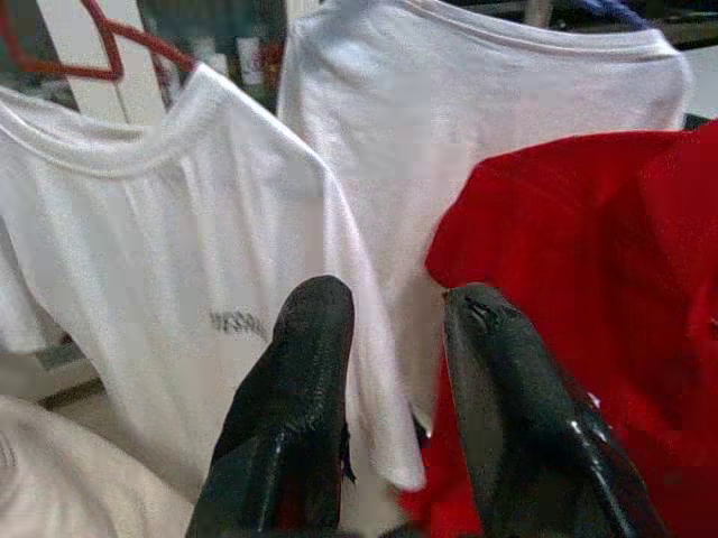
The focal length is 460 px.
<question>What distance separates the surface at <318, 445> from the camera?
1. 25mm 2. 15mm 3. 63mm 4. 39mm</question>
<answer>3.</answer>
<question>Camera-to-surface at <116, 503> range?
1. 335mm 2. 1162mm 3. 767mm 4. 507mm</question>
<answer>1.</answer>
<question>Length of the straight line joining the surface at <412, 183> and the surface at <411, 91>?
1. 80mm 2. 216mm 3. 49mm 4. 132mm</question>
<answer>1.</answer>
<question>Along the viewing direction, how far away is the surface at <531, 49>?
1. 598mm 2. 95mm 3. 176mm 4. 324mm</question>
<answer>4.</answer>
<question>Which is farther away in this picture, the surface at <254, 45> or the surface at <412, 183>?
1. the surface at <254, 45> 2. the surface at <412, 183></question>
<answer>1.</answer>
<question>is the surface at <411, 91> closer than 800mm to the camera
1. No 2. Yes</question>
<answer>2.</answer>
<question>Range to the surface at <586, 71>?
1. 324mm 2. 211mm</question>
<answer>1.</answer>
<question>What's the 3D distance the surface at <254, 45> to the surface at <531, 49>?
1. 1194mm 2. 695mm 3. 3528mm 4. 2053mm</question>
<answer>2.</answer>
